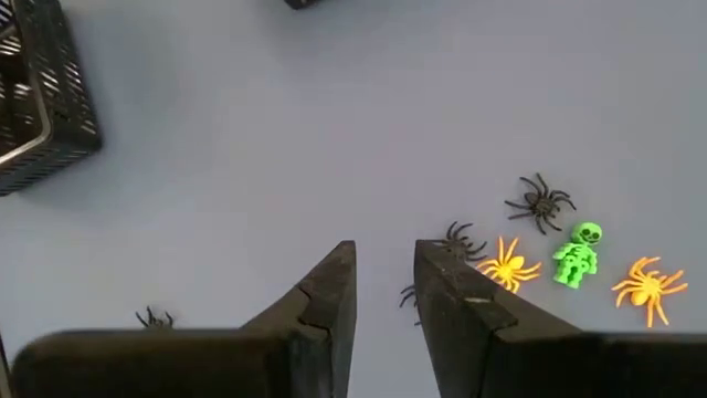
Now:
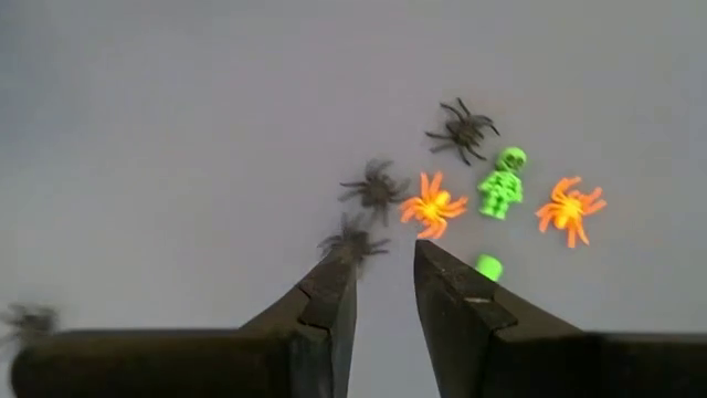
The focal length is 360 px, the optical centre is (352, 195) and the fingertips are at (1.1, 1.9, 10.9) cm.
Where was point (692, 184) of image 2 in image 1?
out of view
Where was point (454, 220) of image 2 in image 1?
[527, 283]
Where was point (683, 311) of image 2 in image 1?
out of view
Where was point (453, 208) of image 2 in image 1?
[527, 272]
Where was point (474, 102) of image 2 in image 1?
[552, 177]
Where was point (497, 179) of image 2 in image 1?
[572, 250]
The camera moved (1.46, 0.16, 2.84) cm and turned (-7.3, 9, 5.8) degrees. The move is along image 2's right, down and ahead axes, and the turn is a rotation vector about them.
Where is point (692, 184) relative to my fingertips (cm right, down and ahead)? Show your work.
Same point in image 1: out of view, so can't triangulate
Estimated depth ~ 17.3 cm
Right of the camera ~ 16.5 cm
Down from the camera ~ -0.6 cm
From the fingertips = (right, down, depth) - fingertips = (16.5, -0.6, 17.3) - (1.1, 1.9, 10.9) = (15.4, -2.5, 6.4) cm
Between the fingers? no
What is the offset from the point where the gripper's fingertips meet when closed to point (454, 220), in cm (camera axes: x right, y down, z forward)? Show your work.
Same point in image 1: (527, 283)
Lens distortion: small, but the point shifts too little to triangulate reliably
Estimated depth ~ 17.7 cm
Right of the camera = (x - centre x) * depth / focal length = (454 - 352) * 17.7 / 360 = 5.0 cm
Down from the camera = (y - centre y) * depth / focal length = (220 - 195) * 17.7 / 360 = 1.2 cm
From the fingertips = (right, down, depth) - fingertips = (5.0, 1.2, 17.7) - (1.1, 1.9, 10.9) = (3.9, -0.7, 6.8) cm
Between the fingers? no
